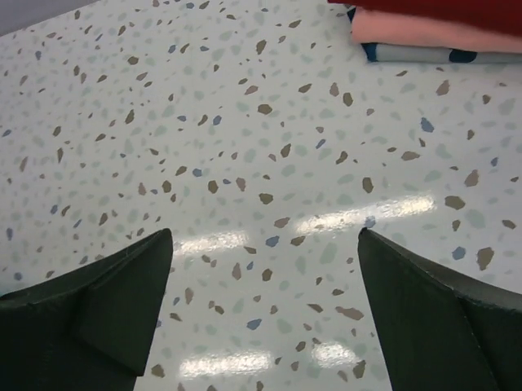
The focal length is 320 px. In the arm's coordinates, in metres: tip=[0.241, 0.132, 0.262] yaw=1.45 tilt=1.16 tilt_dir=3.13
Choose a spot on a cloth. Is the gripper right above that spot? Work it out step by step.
Cloth: at (372, 26)
Spot straight below the gripper: (318, 270)
Gap right in the picture ~ 0.082 m
Gap up in the picture ~ 0.286 m
Picture right, in the arm's axes = (cos(yaw), sin(yaw)) = (cos(1.45), sin(1.45)) = (0.121, 0.993)
Picture up, in the arm's axes = (-sin(yaw), cos(yaw)) = (-0.993, 0.121)
Move = gap right * picture right + gap up * picture up = 0.082 * (0.121, 0.993) + 0.286 * (-0.993, 0.121) = (-0.274, 0.116) m
Target = tip + move = (0.241, 0.132) + (-0.274, 0.116) = (-0.033, 0.248) m
Length of the move = sqrt((-0.274)**2 + 0.116**2) = 0.298 m
Lined up (within 0.02 m)? 0.298 >= 0.02, so no
